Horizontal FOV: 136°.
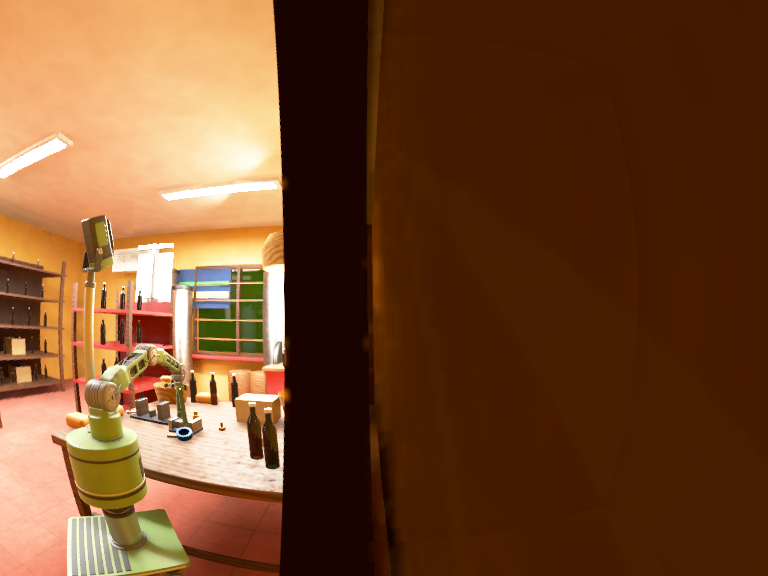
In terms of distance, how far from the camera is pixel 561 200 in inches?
5.47

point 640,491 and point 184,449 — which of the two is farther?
point 184,449

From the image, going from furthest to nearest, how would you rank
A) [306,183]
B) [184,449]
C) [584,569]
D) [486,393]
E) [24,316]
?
[24,316], [184,449], [486,393], [584,569], [306,183]

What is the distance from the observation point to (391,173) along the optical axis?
1.210 meters

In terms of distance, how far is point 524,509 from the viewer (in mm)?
157

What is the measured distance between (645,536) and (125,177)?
5172 mm

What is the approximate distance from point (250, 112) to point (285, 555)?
3304mm

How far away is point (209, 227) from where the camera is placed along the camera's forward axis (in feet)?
19.321

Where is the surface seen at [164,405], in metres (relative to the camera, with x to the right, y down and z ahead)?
(-1.591, 0.852, 1.858)

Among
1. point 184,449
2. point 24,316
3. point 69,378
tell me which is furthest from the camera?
point 69,378

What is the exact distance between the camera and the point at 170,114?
91.57 inches

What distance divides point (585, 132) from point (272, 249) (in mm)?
3026

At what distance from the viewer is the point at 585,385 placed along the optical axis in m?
0.120

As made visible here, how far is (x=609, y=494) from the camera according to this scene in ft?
0.293

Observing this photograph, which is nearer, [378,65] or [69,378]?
[378,65]

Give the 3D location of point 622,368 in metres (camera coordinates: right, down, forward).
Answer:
(0.090, 0.031, 0.097)

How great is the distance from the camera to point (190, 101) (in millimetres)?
2222

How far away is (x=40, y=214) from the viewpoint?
11.906 feet

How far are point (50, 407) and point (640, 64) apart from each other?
6.686 m

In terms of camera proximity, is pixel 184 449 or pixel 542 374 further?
pixel 184 449

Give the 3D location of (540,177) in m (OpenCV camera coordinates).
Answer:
(0.086, -0.061, 0.157)

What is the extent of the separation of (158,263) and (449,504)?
16.378 ft

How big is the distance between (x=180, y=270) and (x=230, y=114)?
4441mm
